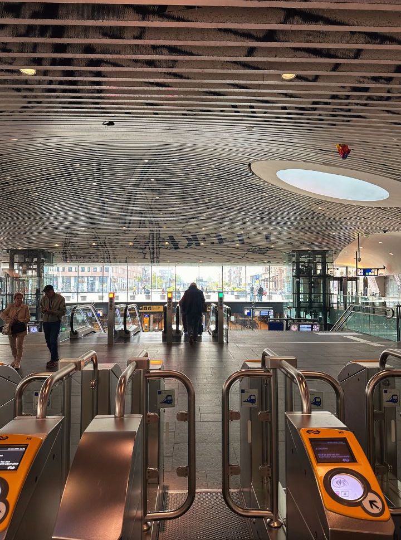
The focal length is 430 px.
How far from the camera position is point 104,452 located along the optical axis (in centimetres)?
160

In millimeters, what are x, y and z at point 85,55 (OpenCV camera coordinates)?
(-1394, -2596, 5199)

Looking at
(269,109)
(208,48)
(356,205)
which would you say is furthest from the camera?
(356,205)

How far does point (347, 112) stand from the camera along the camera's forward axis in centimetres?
671

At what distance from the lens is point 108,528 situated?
1.40 meters

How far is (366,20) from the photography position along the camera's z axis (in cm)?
466

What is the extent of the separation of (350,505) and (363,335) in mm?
13626

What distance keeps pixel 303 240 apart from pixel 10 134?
17.8 meters

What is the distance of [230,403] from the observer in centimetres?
573

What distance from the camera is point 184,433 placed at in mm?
4676

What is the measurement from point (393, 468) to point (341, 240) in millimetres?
21901

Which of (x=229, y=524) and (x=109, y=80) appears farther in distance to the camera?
(x=109, y=80)

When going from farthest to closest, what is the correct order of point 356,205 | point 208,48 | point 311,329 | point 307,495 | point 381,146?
point 311,329 > point 356,205 > point 381,146 > point 208,48 > point 307,495

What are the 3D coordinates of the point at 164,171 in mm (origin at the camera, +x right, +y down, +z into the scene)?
(-1025, -2777, 12047)

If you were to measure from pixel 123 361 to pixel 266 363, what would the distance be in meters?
6.62

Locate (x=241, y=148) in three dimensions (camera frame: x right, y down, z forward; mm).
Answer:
(924, -2734, 9680)

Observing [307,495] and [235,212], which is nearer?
[307,495]

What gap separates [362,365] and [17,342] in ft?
21.7

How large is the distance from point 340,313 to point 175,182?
11.9 metres

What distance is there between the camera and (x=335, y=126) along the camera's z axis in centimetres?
738

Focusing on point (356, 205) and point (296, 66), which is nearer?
point (296, 66)

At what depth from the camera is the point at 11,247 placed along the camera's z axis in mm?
23922

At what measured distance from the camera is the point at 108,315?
12.0 m
